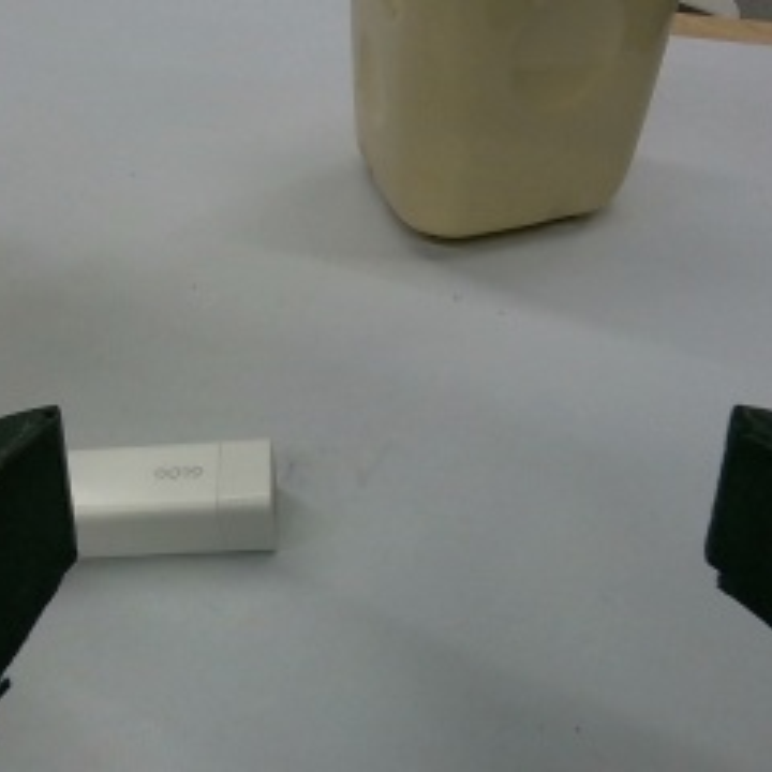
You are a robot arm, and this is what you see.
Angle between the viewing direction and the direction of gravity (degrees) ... 44
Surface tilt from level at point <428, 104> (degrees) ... 87
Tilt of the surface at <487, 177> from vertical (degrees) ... 0
